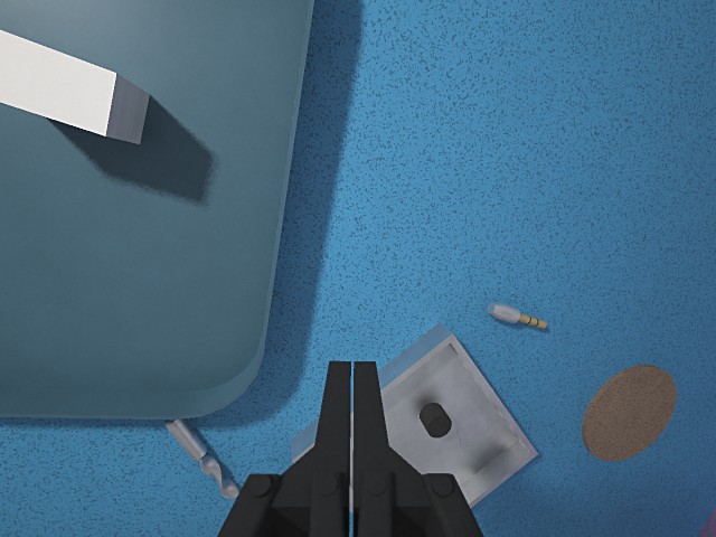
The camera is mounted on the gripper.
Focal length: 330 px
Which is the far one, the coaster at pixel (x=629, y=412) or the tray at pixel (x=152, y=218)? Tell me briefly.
My answer is the coaster.

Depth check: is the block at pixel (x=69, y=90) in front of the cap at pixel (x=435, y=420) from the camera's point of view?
Yes

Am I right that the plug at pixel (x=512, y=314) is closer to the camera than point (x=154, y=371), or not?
No

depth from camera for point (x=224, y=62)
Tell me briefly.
Somewhere near 17.2 centimeters.

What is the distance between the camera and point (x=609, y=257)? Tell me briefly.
The depth is 26.2 centimeters.

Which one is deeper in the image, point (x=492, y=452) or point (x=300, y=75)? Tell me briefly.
I think point (x=492, y=452).

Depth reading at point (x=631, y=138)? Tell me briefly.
I'd say 23.9 centimeters.

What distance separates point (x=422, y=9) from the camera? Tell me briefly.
Maybe 18.8 centimeters.

